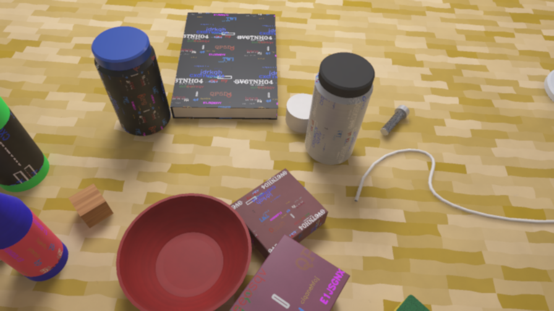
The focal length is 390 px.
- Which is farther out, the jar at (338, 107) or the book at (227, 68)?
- The book.
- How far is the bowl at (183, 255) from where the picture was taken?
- 0.422m.
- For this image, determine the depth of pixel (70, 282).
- 0.404m.
